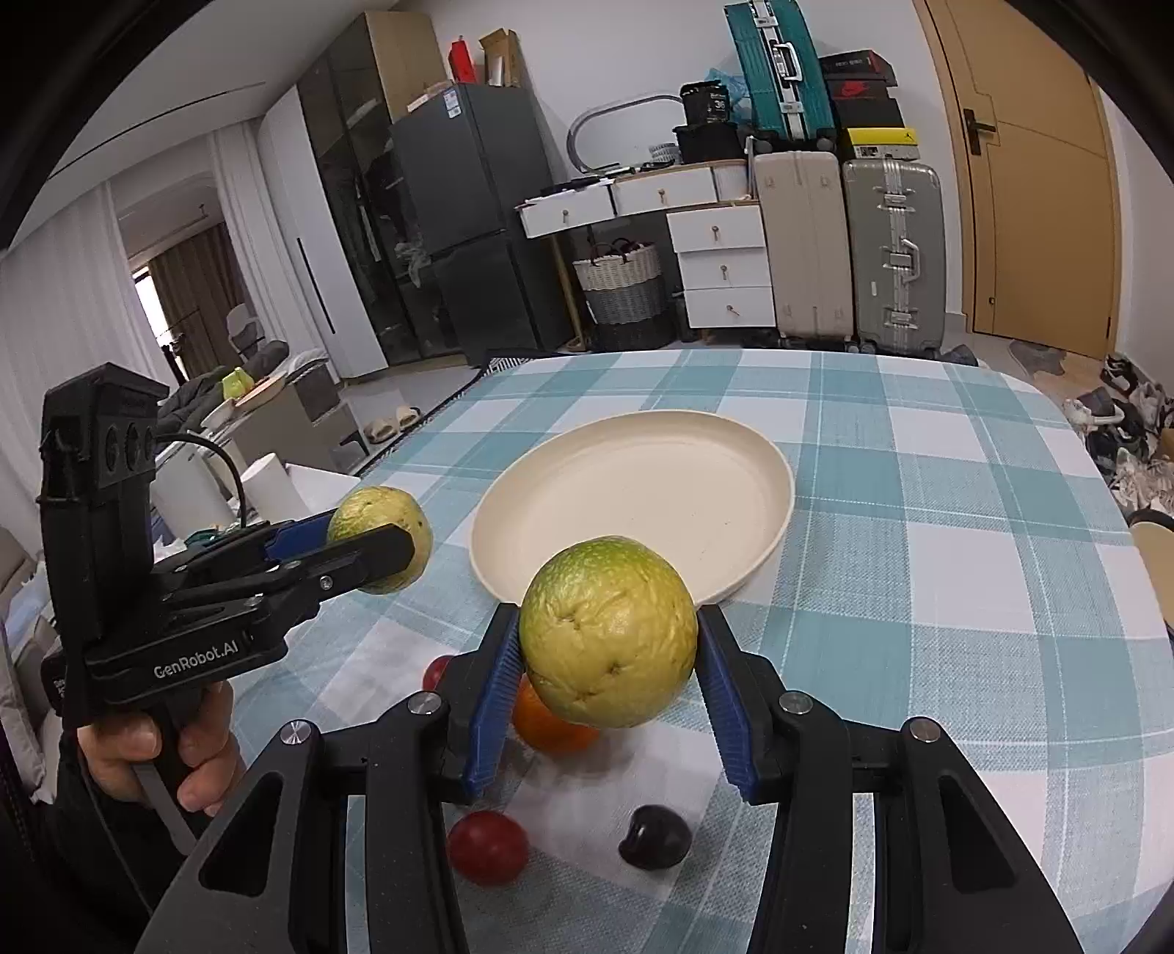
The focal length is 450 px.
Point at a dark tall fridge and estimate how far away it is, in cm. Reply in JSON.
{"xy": [470, 153], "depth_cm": 144.6}
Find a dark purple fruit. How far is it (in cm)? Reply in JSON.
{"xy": [658, 839], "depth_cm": 12.4}
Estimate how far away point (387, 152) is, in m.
1.683
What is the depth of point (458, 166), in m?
1.508
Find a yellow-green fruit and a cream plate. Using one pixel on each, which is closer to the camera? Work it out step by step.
Yellow-green fruit: at (609, 621), depth ~ 9.8 cm
Cream plate: at (695, 485), depth ~ 29.9 cm
Compare the depths: 9.8 < 29.9
Closer: yellow-green fruit
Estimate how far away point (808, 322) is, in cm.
146.9
